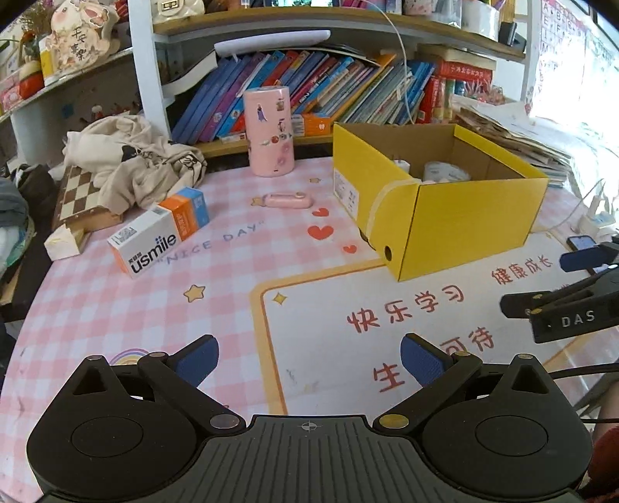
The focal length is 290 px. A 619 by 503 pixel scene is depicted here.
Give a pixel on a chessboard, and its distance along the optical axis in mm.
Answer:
(77,197), 386 mm

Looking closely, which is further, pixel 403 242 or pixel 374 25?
pixel 374 25

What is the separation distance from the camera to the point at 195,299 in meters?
0.298

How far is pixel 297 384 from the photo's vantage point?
0.227m

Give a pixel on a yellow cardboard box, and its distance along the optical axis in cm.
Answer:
(468, 228), 28.2 cm

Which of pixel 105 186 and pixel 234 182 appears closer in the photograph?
pixel 105 186

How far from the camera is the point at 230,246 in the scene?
0.365 meters

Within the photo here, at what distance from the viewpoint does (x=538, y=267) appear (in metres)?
0.321

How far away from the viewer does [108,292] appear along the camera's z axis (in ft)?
1.005

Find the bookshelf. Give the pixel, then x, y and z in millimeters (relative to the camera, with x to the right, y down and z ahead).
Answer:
(348, 89), at (88, -413, 576)

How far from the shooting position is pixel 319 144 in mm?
614

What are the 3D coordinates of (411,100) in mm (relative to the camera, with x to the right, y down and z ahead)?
(258, -428, 621)

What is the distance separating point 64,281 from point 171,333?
0.248 meters

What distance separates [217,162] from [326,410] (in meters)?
0.546

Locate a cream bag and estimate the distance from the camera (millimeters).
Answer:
(135,163), 409 millimeters

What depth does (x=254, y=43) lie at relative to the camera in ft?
1.294

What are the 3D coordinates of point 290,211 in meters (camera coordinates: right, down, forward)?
(-0.029, -0.082, 0.421)

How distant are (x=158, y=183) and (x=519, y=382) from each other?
534 millimetres

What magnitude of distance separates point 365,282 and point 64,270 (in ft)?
1.495

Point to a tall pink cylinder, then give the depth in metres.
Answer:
[270,132], 0.456 metres

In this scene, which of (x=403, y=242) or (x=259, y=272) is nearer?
(x=403, y=242)

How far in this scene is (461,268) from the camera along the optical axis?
0.323m
